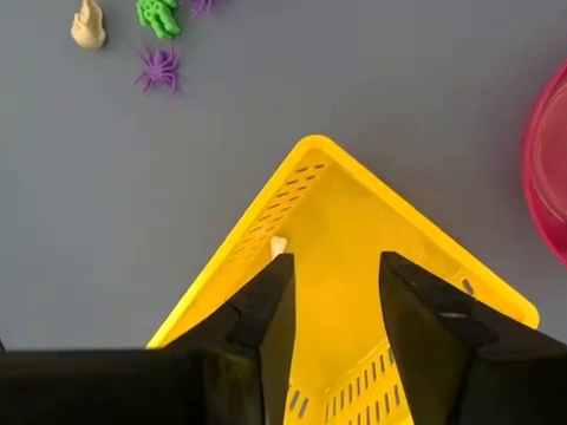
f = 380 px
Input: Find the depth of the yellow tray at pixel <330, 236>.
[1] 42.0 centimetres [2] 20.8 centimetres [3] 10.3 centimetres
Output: 2
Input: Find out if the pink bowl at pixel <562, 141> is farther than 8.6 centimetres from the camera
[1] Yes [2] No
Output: 1
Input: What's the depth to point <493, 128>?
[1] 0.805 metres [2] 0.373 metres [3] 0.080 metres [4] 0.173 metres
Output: 4
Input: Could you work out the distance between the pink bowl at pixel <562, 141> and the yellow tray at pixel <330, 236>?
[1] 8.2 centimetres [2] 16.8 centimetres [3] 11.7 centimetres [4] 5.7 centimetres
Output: 3
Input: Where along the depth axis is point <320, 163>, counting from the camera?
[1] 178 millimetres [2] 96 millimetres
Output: 1
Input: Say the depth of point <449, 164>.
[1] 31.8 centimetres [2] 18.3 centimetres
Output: 2
